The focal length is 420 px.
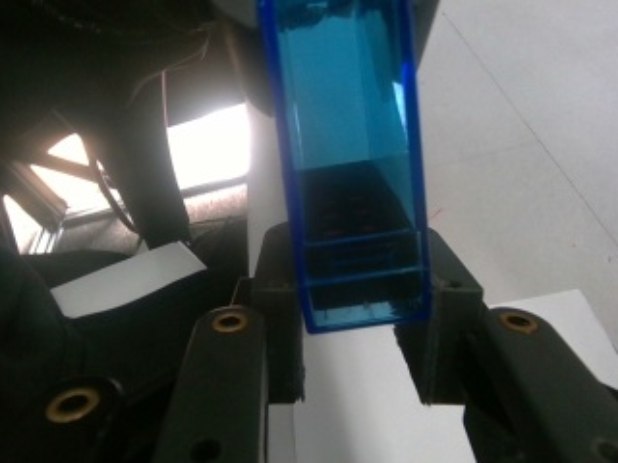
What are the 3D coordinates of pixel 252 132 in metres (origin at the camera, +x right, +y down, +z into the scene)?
(-0.047, -0.082, 0.344)

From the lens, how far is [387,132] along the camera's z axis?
0.08 m

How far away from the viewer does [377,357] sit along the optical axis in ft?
0.68

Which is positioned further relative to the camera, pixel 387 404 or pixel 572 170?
pixel 572 170

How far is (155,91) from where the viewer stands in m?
0.38

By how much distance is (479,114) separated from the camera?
0.979 feet

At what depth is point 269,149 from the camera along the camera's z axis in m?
0.32

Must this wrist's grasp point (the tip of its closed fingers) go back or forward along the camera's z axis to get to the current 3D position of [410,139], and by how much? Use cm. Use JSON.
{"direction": "back", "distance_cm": 4.0}

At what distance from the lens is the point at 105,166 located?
16.82 inches

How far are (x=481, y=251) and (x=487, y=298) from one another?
0.095ft

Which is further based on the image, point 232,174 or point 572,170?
point 232,174

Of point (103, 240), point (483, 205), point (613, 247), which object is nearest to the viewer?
point (613, 247)

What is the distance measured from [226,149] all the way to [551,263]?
1225 millimetres

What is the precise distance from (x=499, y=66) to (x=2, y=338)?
1.249 feet

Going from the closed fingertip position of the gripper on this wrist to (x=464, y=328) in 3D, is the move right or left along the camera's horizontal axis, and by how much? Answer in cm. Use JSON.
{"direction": "right", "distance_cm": 1.9}

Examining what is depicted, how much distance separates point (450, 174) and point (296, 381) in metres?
0.22

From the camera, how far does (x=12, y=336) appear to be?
23.0cm

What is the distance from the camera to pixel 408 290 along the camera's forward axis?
77mm

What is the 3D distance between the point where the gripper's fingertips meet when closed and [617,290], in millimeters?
167

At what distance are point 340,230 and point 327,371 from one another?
0.478 ft

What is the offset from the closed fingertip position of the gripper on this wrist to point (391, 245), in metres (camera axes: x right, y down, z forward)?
(0.006, -0.004, -0.035)

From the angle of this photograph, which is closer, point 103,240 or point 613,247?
point 613,247

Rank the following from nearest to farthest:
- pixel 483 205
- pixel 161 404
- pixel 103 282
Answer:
pixel 161 404 → pixel 483 205 → pixel 103 282

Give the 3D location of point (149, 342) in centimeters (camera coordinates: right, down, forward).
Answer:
(-9.5, 6.6, 24.9)

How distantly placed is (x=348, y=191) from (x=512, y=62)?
0.31 metres

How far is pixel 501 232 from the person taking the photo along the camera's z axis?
235 millimetres

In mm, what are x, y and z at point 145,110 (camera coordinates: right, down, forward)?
(-151, -112, 387)
